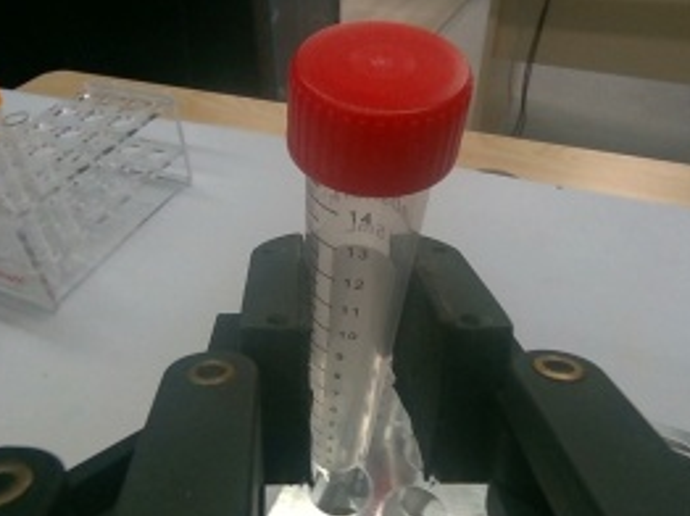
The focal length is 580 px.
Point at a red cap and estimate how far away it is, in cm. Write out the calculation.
Pixel: (377, 77)
Edges: (291, 103), (464, 115)
Apparent size = sqrt((464 - 291)^2 + (115 - 103)^2) = 173 px
Real size: about 1.9 cm
Depth = focal length * real size / apparent size = 580 * 1.9 / 173 = 6.4 cm
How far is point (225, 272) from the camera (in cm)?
36.9
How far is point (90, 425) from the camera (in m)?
0.287
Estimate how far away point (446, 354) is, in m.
0.077
